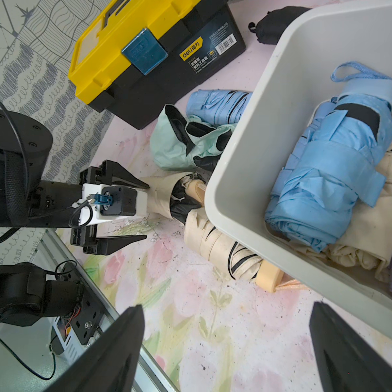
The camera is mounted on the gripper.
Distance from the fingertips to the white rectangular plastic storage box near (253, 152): 15.6 cm.
